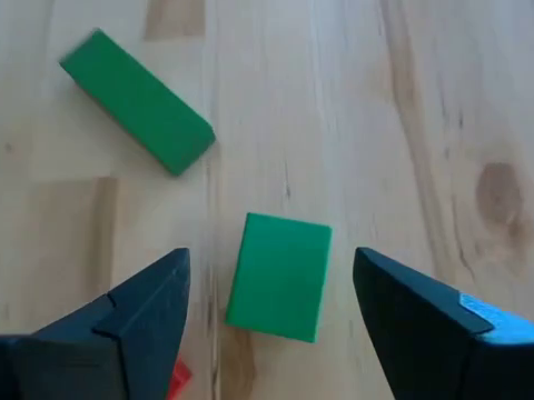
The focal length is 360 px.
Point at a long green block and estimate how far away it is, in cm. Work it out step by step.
Position in the image: (138, 87)
Opposite edges: (117, 121), (158, 79)
Apparent span = sqrt((158 - 117)^2 + (121 - 79)^2) = 59 px
Actual span: about 2.5 cm
Distance from the camera = focal length * actual span / apparent span = 360 * 2.5 / 59 = 15.3 cm
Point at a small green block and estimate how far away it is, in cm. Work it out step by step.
Position in the image: (279, 276)
Opposite edges: (270, 333), (292, 220)
Apparent span = sqrt((292 - 270)^2 + (333 - 220)^2) = 115 px
Actual span: about 3.8 cm
Distance from the camera = focal length * actual span / apparent span = 360 * 3.8 / 115 = 11.9 cm
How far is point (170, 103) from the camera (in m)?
0.151
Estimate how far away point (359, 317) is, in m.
0.134
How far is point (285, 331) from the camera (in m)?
0.115
